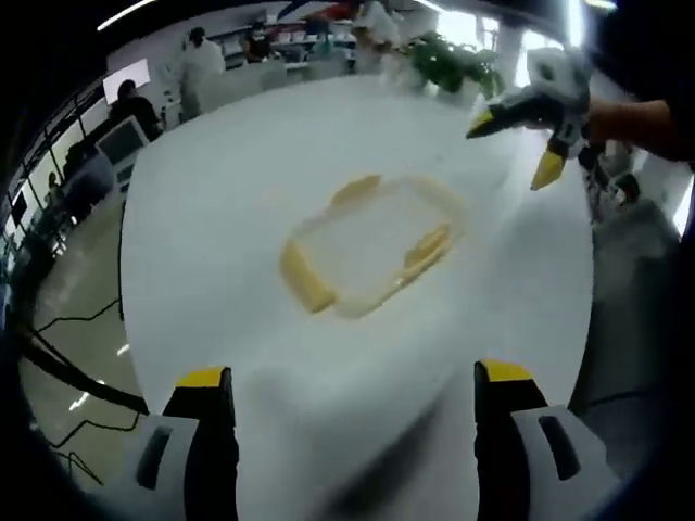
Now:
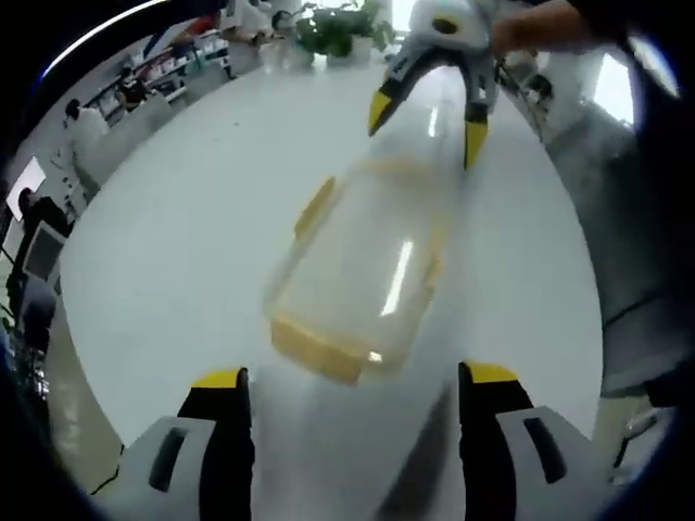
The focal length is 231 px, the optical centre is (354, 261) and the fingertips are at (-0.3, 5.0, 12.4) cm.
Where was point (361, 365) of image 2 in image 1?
[330, 300]
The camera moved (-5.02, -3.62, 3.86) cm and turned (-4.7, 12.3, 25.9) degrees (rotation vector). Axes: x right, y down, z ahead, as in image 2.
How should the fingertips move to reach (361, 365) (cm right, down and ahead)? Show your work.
In image 1: (330, 300)
Lens distortion: small
Corrected for the turn = (330, 300) rotated by (4.7, -12.3, -25.9) degrees = (296, 300)
Shift in x = 296 - 361 = -65 px
Pixels from centre = 296 - 354 = -58 px
Depth = (focal length * move right - pixels from centre * move ahead) / shift = (231 * (-5.02) - (-58) * 3.86) / (-65) = (-1159.62 - (-223.88)) / (-65) = -935.74 / (-65) = 14.4 cm
Right of the camera: about 0.5 cm
Down from the camera: about 7.0 cm
From the fingertips = (right, down, depth) - fingertips = (0.5, 7.0, 14.4) - (-0.3, 5.0, 12.4) = (0.8, 2.0, 2.0) cm
Would the fingertips close on that exact spot? no
